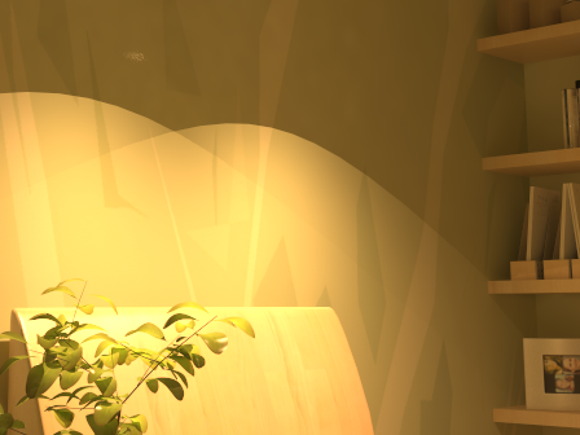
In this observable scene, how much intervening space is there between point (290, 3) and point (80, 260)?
3.35ft

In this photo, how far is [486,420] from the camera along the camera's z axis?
3.72m

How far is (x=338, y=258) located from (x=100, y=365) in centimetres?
128

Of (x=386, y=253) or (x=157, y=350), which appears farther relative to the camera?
(x=386, y=253)

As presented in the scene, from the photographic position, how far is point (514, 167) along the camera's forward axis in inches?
148

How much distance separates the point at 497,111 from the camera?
391 cm

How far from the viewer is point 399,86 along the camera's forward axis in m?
3.49

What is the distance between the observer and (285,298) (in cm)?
304

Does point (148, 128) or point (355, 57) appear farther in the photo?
point (355, 57)

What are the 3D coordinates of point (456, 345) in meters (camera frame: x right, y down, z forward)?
(0.51, 0.39, 3.63)

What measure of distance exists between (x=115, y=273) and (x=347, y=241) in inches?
33.6

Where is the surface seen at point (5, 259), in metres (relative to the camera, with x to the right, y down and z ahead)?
(-0.59, 0.09, 2.39)

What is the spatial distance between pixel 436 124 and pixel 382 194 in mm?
381

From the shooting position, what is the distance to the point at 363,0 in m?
3.39

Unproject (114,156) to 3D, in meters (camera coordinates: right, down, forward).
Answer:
(-0.40, -0.14, 2.63)

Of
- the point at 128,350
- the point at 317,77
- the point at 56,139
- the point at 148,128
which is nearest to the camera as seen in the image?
the point at 128,350

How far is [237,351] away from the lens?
2.74m

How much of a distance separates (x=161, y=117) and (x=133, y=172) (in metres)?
0.17

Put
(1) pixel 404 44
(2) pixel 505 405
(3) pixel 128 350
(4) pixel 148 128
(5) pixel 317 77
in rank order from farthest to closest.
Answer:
1. (2) pixel 505 405
2. (1) pixel 404 44
3. (5) pixel 317 77
4. (4) pixel 148 128
5. (3) pixel 128 350

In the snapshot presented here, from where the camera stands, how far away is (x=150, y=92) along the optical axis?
2721 mm

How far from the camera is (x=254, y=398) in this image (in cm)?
271

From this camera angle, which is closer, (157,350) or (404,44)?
(157,350)

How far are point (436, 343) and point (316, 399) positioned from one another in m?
0.78
